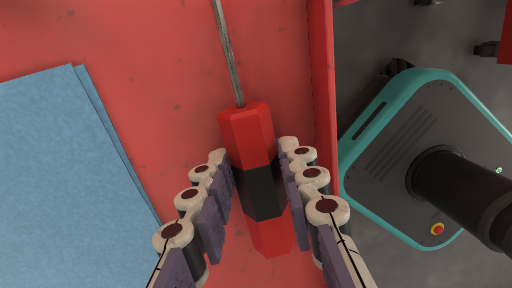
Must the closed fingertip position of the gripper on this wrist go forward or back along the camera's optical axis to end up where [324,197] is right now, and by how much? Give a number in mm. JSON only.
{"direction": "back", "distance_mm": 54}

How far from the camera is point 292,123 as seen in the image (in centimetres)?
18.2

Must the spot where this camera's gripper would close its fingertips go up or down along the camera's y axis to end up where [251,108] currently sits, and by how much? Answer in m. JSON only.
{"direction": "up", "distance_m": 0.035}

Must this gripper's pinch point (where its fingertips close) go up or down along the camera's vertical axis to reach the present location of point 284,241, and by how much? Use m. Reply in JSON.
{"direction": "down", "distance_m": 0.045}

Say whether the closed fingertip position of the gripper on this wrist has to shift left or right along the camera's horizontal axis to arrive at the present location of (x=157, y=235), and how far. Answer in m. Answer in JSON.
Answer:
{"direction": "left", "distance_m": 0.035}

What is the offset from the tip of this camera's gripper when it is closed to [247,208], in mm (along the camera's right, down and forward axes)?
(-5, 23, 13)

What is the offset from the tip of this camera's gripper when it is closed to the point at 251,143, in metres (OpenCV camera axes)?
(-0.002, -0.017, -0.008)

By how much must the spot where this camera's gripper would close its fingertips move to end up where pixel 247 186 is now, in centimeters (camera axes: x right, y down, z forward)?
(-0.5, 0.8, 0.0)

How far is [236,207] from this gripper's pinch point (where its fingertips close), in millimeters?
62

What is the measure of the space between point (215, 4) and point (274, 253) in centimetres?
14.7

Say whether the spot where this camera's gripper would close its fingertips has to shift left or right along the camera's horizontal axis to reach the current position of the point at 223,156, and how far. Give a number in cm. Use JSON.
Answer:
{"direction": "left", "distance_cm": 1.9}

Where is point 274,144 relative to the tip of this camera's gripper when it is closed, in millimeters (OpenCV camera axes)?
(11, -16, 4)

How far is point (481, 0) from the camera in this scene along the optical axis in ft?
2.894

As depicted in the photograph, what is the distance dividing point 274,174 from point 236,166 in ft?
0.074

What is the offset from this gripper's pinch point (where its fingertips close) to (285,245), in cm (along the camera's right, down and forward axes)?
(1.9, 4.8, 1.8)

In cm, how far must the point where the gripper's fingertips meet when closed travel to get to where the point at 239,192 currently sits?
2.1

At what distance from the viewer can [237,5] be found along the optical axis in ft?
0.502

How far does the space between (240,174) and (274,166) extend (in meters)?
0.020

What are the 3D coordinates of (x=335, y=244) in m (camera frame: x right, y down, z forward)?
(0.023, 0.029, 0.075)

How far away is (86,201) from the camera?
0.181 m
